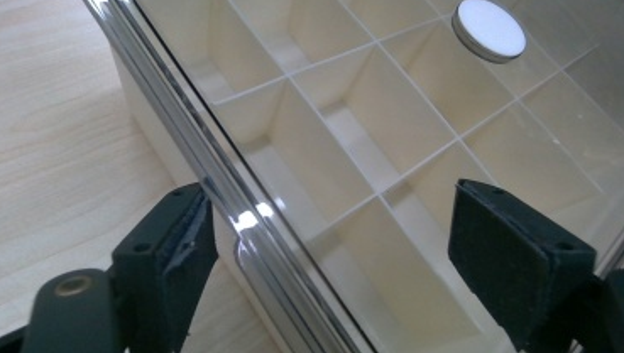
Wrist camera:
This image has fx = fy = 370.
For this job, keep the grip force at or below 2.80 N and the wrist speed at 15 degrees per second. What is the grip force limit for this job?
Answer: 2.80 N
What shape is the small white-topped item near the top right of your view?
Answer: Round, like a disc
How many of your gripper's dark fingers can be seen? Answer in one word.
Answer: Two
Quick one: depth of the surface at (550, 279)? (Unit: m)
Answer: 0.067 meters.
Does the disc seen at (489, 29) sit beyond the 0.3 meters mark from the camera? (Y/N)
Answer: N.
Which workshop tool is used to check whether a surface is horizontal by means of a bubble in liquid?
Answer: A spirit level
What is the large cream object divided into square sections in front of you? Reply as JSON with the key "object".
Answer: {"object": "compartment box"}
